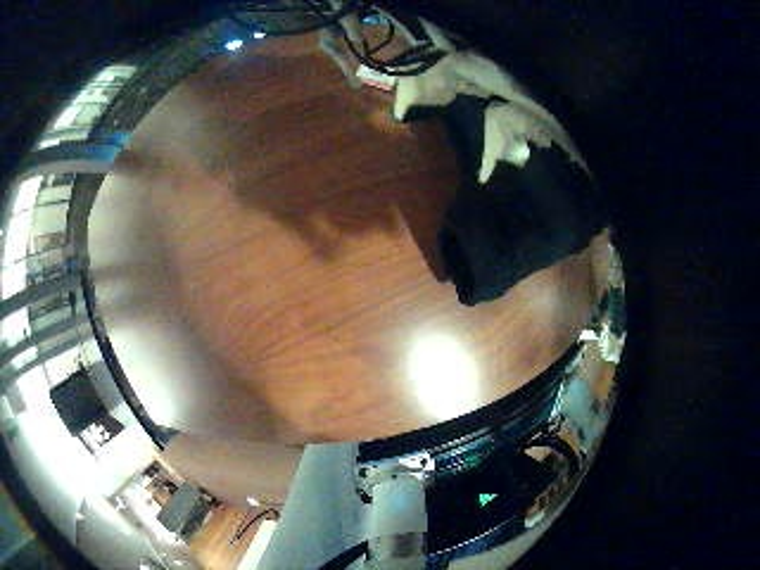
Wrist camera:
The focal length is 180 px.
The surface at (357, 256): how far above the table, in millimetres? 0 millimeters
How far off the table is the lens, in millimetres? 125 millimeters
